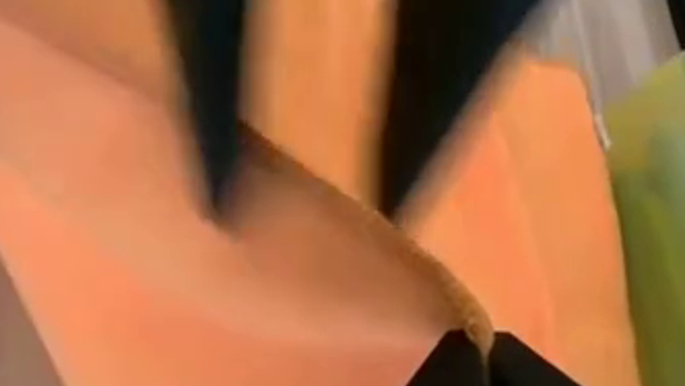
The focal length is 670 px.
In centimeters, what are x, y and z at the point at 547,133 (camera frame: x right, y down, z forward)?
(11.6, -3.4, 37.1)

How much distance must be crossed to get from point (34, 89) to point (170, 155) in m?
0.042

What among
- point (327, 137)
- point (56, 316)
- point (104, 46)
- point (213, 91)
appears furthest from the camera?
point (327, 137)

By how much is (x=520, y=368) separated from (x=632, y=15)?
1.596 ft

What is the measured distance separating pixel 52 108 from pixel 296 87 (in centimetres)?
9.1

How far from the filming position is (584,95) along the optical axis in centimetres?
41.2

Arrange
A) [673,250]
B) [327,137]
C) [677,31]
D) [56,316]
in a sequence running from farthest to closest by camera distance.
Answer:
[677,31]
[673,250]
[327,137]
[56,316]

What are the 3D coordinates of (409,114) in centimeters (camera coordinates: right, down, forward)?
(1.4, -1.5, 13.4)

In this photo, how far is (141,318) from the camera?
0.669 ft

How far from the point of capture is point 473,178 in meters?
0.318

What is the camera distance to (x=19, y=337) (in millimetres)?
184

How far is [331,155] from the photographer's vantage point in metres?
0.270

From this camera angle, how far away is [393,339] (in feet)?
0.701

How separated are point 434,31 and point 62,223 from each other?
0.127 metres

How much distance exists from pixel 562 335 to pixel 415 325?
136 millimetres

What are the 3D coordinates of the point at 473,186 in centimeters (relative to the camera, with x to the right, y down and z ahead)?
(6.3, -0.3, 31.6)

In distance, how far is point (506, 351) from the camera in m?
0.090

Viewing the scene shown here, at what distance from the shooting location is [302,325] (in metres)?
0.218

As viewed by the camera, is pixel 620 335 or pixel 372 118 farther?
pixel 620 335

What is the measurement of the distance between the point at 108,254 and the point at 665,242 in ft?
0.914

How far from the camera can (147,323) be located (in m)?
0.205

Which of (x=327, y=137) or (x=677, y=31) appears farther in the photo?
(x=677, y=31)
